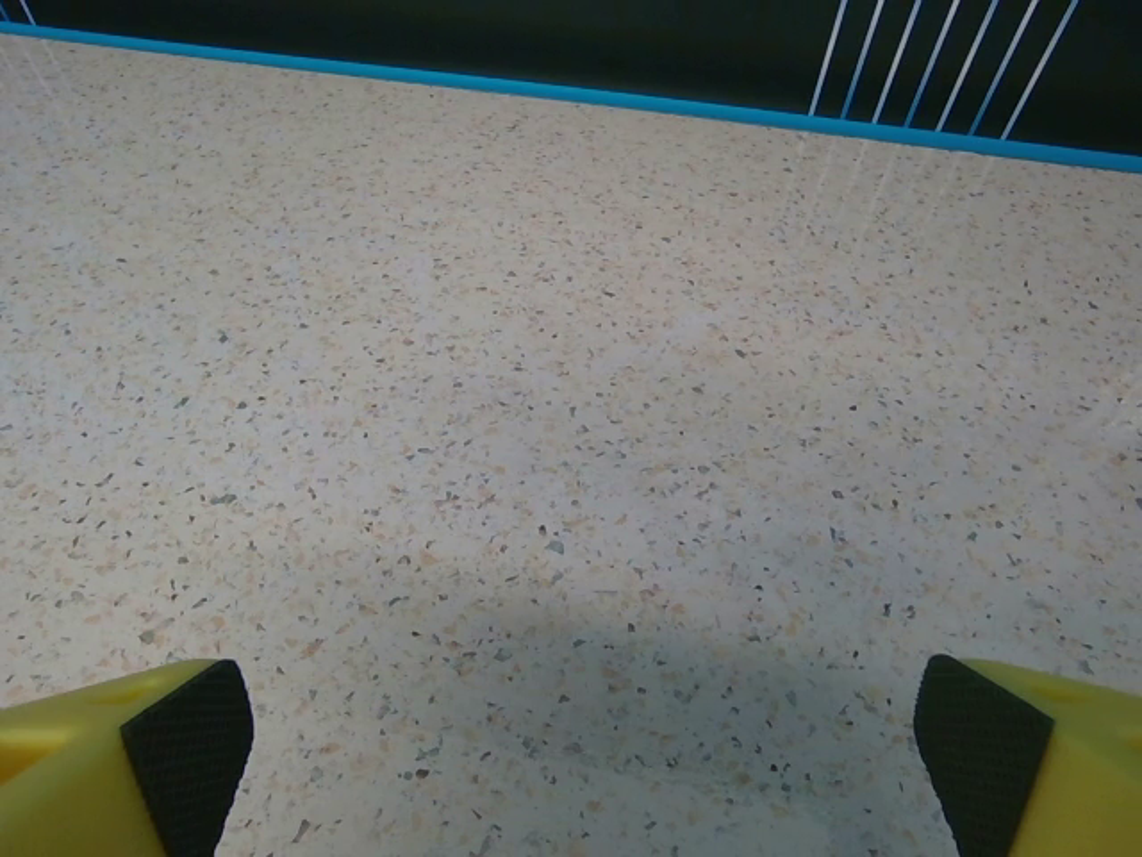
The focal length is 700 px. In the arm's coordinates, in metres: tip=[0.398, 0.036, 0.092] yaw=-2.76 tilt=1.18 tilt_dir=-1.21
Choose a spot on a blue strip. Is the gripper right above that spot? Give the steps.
Blue strip: at (536, 90)
Going straight down, the gripper lands at: (564, 837)
Offset right in the image: about -0.019 m
Offset up in the image: about 0.364 m
Image right, in the arm's axes = (cos(yaw), sin(yaw)) = (cos(-2.76), sin(-2.76)) = (-0.928, -0.372)
Image up, in the arm's axes = (-sin(yaw), cos(yaw)) = (0.372, -0.928)
Move = offset right * image right + offset up * image up = -0.019 * (-0.928, -0.372) + 0.364 * (0.372, -0.928) = (0.153, -0.331) m
New position = tip + move = (0.398, 0.036) + (0.153, -0.331) = (0.551, -0.295) m
Length of the move = sqrt(0.153^2 + (-0.331)^2) = 0.365 m
Lined up (within 0.02 m)? 0.365 >= 0.02, so no
